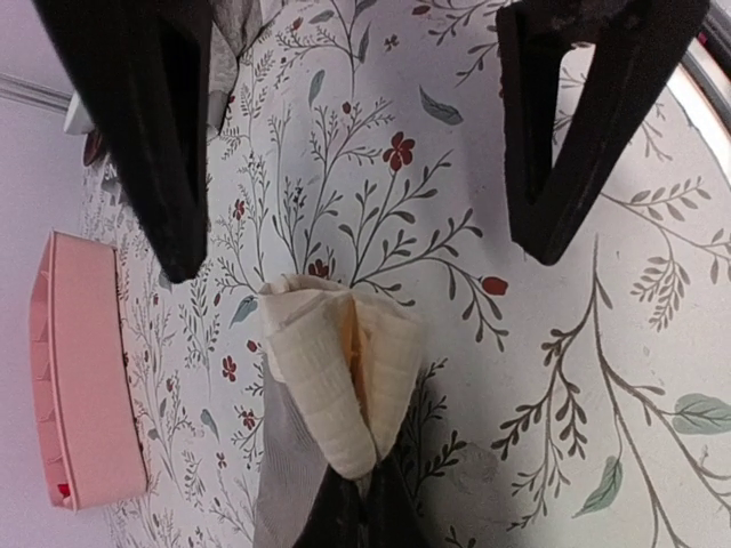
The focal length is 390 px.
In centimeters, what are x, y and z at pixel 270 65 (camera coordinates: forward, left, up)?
(25.5, 6.8, 14.9)

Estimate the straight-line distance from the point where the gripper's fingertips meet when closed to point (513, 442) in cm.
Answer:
7.0

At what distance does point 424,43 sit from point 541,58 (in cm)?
10.0

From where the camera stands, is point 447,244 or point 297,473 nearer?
point 447,244

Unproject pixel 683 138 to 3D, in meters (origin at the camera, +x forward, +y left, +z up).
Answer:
(0.104, -0.118, 0.048)

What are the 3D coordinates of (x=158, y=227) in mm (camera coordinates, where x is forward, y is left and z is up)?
(65, 38, 8)

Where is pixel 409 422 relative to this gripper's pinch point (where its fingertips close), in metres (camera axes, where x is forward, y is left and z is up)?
(0.065, -0.020, -0.015)

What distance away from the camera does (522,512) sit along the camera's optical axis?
4.86 inches

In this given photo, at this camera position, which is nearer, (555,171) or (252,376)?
(555,171)

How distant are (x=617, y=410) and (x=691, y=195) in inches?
3.17

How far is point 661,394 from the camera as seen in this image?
4.01 inches

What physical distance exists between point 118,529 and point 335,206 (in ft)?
1.72

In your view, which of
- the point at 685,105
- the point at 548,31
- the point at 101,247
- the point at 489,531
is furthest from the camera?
the point at 101,247

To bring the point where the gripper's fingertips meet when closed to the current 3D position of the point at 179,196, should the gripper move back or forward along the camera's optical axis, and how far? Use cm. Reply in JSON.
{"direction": "back", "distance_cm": 2.8}

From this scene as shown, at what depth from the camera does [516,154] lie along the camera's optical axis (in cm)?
10.0

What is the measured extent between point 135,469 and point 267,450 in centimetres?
20.8

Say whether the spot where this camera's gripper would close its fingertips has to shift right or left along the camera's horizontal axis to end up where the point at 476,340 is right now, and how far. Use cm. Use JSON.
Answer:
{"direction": "right", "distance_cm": 4.4}

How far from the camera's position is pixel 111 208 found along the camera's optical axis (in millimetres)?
434

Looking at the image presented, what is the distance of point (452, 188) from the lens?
6.31 inches

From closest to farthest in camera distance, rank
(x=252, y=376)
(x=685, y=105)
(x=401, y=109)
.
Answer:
(x=685, y=105), (x=401, y=109), (x=252, y=376)

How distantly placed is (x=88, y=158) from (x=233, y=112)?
426 millimetres

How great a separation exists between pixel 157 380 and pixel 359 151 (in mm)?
261

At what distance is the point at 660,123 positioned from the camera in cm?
10.9

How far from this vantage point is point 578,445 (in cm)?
11.7

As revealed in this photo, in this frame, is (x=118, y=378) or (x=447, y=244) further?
(x=118, y=378)

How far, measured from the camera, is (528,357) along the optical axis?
13.3 centimetres

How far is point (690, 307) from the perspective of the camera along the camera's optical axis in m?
0.10
